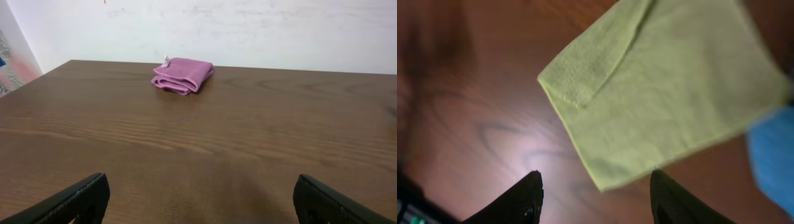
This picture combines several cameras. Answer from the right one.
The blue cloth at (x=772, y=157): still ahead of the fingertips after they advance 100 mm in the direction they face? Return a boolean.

true

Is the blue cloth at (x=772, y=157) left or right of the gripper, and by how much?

22.6 cm right

